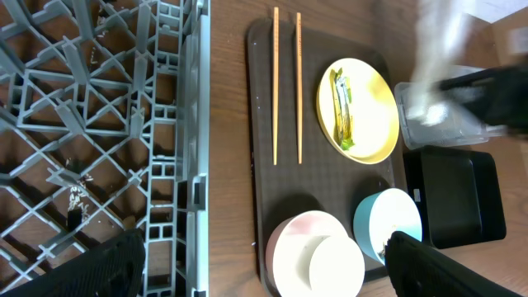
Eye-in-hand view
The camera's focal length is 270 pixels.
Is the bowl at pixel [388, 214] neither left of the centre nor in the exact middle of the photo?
Yes.

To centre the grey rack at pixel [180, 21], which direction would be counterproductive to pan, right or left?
Right.

